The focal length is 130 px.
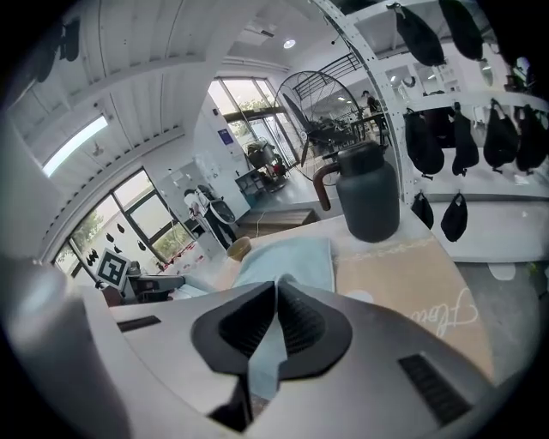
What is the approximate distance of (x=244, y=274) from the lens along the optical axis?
405 mm

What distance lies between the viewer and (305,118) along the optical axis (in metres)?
0.730

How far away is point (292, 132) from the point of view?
5.072 m

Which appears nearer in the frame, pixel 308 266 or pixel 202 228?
pixel 308 266

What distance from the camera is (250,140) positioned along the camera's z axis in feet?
12.749

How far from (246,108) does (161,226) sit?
4.595m

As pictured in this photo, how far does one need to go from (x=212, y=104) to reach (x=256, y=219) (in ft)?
11.907

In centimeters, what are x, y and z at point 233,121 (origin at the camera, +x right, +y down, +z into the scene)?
(-137.4, -308.8, 346.6)

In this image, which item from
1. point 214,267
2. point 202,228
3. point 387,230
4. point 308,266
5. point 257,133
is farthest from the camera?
point 257,133

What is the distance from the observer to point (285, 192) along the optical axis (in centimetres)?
289.0

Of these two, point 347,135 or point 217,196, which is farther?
point 217,196

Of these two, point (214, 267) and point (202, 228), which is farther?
point (202, 228)

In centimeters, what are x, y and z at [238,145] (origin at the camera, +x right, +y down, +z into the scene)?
(-109.5, -209.9, 338.4)

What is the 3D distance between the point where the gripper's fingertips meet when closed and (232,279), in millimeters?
391

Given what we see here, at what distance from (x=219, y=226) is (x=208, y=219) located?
8.07 inches

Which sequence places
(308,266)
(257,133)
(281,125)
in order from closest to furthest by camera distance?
(308,266)
(257,133)
(281,125)

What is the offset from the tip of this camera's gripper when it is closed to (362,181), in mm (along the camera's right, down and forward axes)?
(172, -123, 112)

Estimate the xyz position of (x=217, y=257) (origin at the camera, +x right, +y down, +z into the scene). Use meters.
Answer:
(-1.206, 0.814, 2.439)

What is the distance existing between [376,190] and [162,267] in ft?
12.076

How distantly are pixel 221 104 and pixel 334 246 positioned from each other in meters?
5.055

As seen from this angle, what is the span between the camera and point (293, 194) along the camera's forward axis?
250.1 cm

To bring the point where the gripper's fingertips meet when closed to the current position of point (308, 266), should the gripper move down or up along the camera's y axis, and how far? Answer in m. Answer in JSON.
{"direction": "down", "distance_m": 0.070}

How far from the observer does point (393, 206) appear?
212 millimetres

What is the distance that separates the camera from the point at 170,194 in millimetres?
2064

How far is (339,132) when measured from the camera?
2.048ft

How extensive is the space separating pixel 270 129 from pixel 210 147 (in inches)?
106.16

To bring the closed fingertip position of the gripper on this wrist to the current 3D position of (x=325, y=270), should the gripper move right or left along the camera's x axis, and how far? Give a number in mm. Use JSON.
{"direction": "right", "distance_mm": 121}
